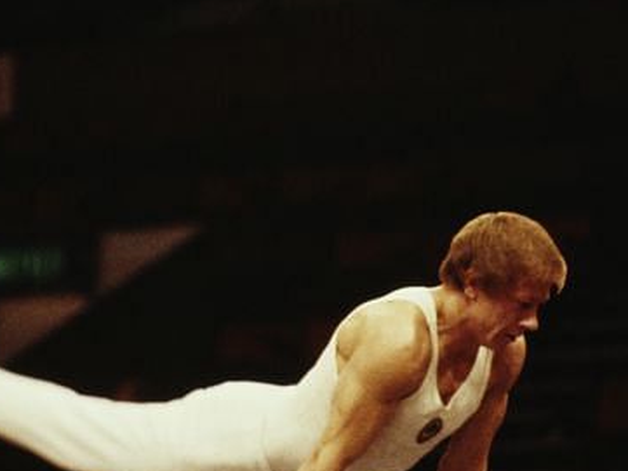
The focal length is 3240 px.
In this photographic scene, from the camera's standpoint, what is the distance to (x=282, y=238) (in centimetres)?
1658

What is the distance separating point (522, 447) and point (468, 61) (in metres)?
2.41

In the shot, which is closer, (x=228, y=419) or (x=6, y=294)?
(x=228, y=419)

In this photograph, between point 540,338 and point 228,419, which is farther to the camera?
point 540,338

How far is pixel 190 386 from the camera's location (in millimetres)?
13532

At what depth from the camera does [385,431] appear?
262 inches

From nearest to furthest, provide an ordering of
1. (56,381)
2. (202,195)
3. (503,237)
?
(503,237) < (56,381) < (202,195)

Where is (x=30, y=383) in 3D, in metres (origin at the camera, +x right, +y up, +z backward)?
(-0.68, -0.36, -7.82)

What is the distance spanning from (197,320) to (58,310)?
8.43 feet

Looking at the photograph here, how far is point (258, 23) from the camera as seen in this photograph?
15.8 metres

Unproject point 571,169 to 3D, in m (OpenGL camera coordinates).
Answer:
(1.28, 0.33, -16.15)

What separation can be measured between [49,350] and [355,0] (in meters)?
3.46

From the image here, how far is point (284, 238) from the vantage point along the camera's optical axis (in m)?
16.6

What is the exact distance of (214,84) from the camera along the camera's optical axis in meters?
15.6

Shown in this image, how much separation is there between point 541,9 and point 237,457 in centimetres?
806

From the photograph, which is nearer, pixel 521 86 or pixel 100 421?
pixel 100 421

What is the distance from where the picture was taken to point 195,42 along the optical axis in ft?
51.7

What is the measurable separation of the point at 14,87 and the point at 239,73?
1.10 metres

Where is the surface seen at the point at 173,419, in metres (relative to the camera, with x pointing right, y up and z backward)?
(-0.32, -0.42, -7.36)

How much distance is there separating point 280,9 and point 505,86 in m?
2.04

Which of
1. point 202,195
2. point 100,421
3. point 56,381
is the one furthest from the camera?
point 202,195

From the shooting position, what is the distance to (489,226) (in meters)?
6.43

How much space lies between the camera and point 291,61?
1545cm
